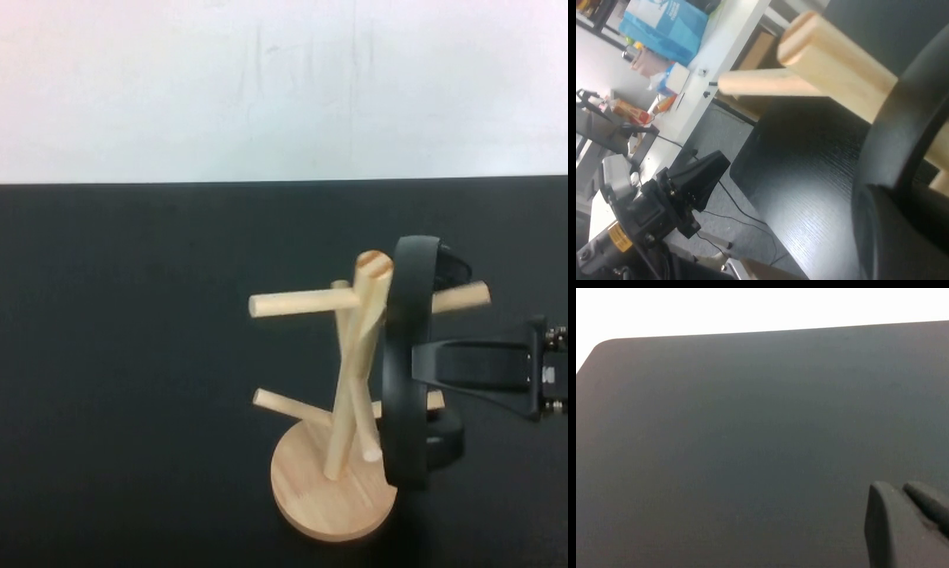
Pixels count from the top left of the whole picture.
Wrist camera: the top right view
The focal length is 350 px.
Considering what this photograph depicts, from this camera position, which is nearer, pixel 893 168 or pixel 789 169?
pixel 893 168

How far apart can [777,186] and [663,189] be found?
0.923 feet

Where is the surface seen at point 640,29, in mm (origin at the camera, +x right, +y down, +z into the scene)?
(-412, -402, 1246)

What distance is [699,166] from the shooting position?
1.457 ft

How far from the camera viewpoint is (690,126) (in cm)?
103.0

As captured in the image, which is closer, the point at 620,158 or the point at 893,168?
the point at 893,168

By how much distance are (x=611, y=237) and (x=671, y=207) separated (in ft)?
0.246

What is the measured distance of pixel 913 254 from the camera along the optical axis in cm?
6.8

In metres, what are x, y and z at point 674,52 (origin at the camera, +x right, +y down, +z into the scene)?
(-0.304, -0.334, 1.296)

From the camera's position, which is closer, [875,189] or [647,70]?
[875,189]

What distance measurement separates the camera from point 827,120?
2.077 ft

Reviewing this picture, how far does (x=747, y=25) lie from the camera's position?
1.009 meters

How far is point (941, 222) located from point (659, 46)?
1319 mm

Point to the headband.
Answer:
[902, 140]

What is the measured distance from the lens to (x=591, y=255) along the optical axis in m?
0.406

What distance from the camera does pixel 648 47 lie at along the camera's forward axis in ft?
4.291

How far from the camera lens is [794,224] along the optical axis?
57.5cm

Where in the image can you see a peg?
(832, 58)

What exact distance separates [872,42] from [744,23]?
1.571 ft
